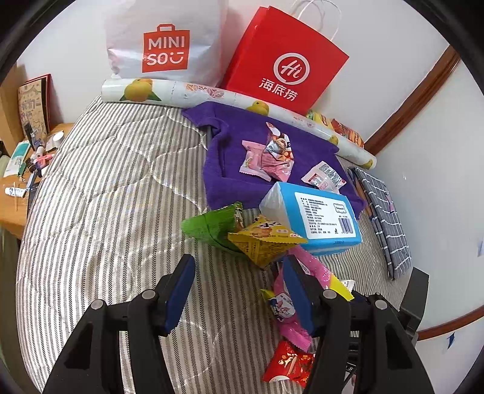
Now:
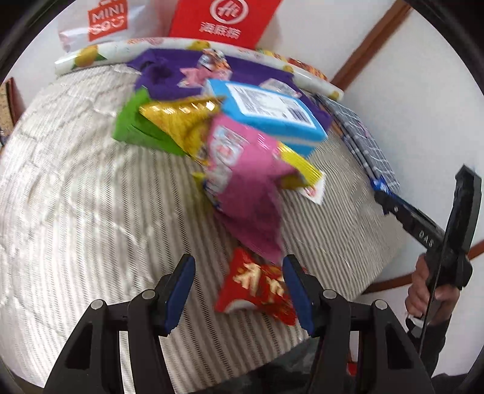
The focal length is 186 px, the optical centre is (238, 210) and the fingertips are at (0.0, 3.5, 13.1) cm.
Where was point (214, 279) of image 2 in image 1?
[262, 357]
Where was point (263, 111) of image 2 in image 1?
[322, 230]
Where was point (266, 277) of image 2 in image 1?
[299, 361]
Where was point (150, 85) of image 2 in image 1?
[220, 175]
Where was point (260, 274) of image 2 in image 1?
[296, 360]
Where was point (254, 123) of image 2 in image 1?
[314, 245]
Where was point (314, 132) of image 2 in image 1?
[354, 241]
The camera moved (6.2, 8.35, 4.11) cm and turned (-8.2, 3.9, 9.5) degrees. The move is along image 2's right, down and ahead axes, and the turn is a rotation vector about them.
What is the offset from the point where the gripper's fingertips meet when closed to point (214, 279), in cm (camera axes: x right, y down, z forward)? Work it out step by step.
In image 1: (262, 357)
Lens distortion: too large to triangulate
Depth: about 14.2 cm
Right of the camera: about -2.0 cm
Down from the camera: about 5.6 cm
From the fingertips = (right, down, depth) - fingertips = (-2.0, 5.6, 14.2) - (0.0, 3.5, 13.1) = (-2.0, 2.1, 1.1) cm
Between the fingers? no
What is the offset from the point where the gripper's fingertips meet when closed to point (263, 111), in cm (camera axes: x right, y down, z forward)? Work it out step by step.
In image 1: (322, 230)
Lens distortion: too large to triangulate
Depth: about 17.8 cm
Right of the camera: about 2.7 cm
Down from the camera: about -10.6 cm
From the fingertips = (right, down, depth) - fingertips = (2.7, -10.6, 17.8) - (0.0, 3.5, 13.1) = (2.7, -14.1, 4.7) cm
Between the fingers? no
